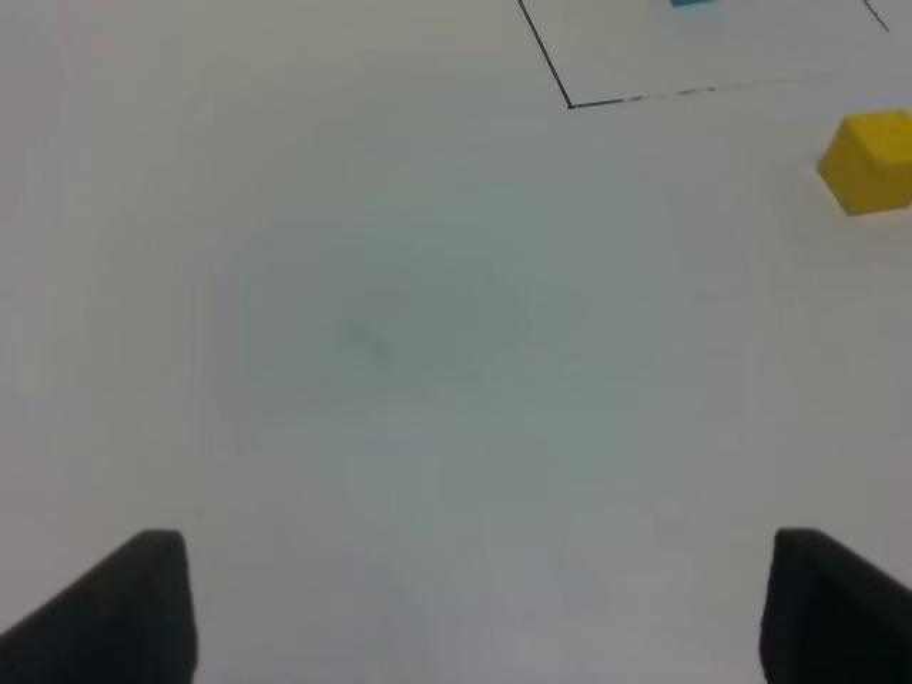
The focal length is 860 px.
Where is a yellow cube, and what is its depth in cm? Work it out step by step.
Location: (865, 167)
Endpoints: (865, 114), (865, 213)
Apparent span = 213 - 114 = 99 px
Physical span ≈ 5.1 cm
Distance from the camera = focal length × physical span / apparent span = 860 × 5.1 / 99 = 44.3 cm
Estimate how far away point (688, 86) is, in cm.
50.8
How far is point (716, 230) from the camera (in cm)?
44.1
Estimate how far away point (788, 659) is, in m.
0.110
